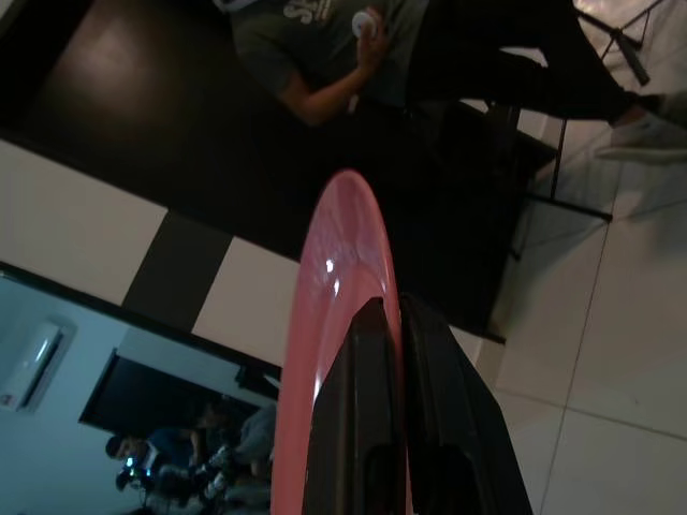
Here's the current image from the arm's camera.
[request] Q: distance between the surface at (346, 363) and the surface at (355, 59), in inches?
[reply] 48.3
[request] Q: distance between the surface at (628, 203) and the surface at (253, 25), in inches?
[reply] 43.6
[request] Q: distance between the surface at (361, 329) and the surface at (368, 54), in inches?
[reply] 42.9
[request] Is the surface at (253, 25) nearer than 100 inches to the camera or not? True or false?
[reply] True
